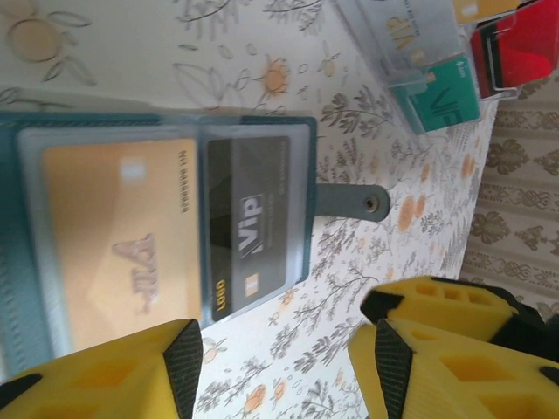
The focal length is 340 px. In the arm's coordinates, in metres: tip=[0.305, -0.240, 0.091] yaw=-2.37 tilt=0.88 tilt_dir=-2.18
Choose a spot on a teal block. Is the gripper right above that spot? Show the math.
Teal block: pixel (445, 100)
Where the gripper would land: (162, 267)
Gap right in the picture ≈ 0.246 m
Gap up in the picture ≈ 0.061 m
Picture right, in the arm's axes = (cos(yaw), sin(yaw)) = (cos(-2.37), sin(-2.37)) = (-0.717, -0.697)
Picture up, in the arm's axes = (-sin(yaw), cos(yaw)) = (0.697, -0.717)
Move = gap right · picture right + gap up · picture up = 0.246 · (-0.717, -0.697) + 0.061 · (0.697, -0.717) = (-0.134, -0.215) m
Goal = tip + move = (0.305, -0.240) + (-0.134, -0.215) = (0.171, -0.455) m
Length of the move = √((-0.134)² + (-0.215)²) = 0.253 m
Lined up (within 0.02 m)? 0.253 ≥ 0.02, so no
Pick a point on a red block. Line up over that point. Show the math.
Red block: pixel (515, 48)
Where the gripper would land: (162, 267)
Gap right in the picture ≈ 0.267 m
Gap up in the picture ≈ 0.098 m
Picture right, in the arm's axes = (cos(yaw), sin(yaw)) = (cos(-2.37), sin(-2.37)) = (-0.717, -0.697)
Picture up, in the arm's axes = (-sin(yaw), cos(yaw)) = (0.697, -0.717)
Move = gap right · picture right + gap up · picture up = 0.267 · (-0.717, -0.697) + 0.098 · (0.697, -0.717) = (-0.123, -0.256) m
Goal = tip + move = (0.305, -0.240) + (-0.123, -0.256) = (0.182, -0.496) m
Length of the move = √((-0.123)² + (-0.256)²) = 0.284 m
Lined up already (within 0.02 m)? 0.284 ≥ 0.02, so no
